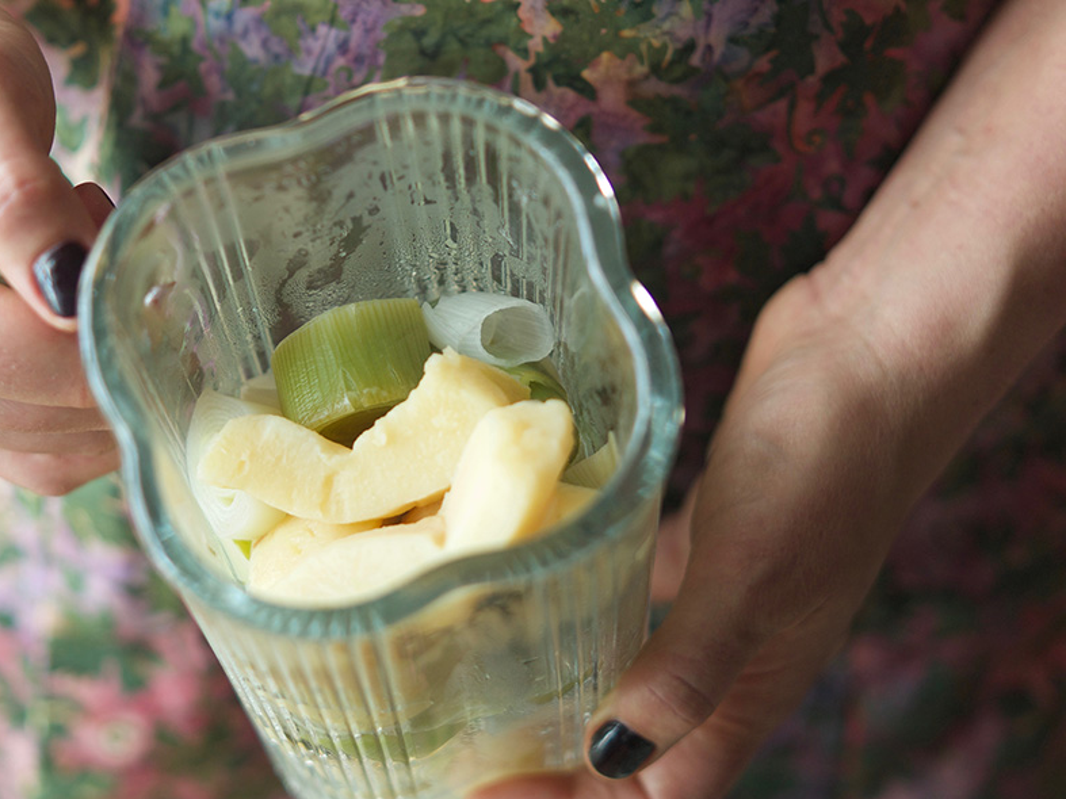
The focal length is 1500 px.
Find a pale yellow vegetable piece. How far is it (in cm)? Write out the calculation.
Position in the image: (374, 455)
Endpoints: (201, 477), (526, 396)
Size in the image = sqrt((526 - 201)^2 + (477 - 396)^2) = 335 px
Actual size ≈ 7.8 cm
Depth = focal length * actual size / size in the image = 1500 * 7.8 / 335 = 34.9 cm
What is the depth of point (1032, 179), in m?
0.47
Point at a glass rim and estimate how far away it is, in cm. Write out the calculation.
Position in the image: (599, 267)
Endpoints: (107, 417), (656, 308)
Size in the image = sqrt((656 - 107)^2 + (417 - 308)^2) = 560 px
Actual size ≈ 12.7 cm
Depth = focal length * actual size / size in the image = 1500 * 12.7 / 560 = 34.0 cm
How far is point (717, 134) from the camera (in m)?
0.50
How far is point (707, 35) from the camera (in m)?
0.48
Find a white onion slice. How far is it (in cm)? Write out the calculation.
Position in the image: (225, 500)
Endpoints: (206, 389), (241, 539)
Size in the image = sqrt((241 - 206)^2 + (539 - 389)^2) = 154 px
Actual size ≈ 3.9 cm
Depth = focal length * actual size / size in the image = 1500 * 3.9 / 154 = 38.0 cm
